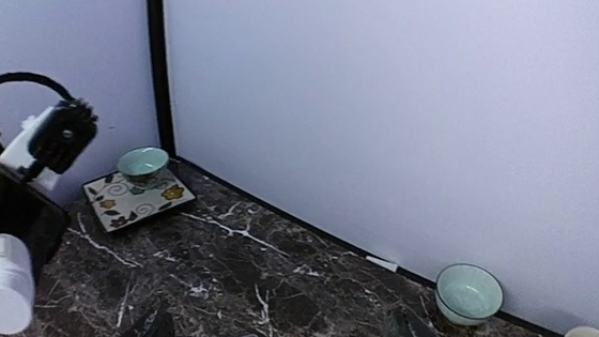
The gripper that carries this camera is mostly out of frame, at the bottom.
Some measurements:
How far is the white bottle from my fingertips, in centimetres? Return JSON.
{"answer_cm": 13.5}
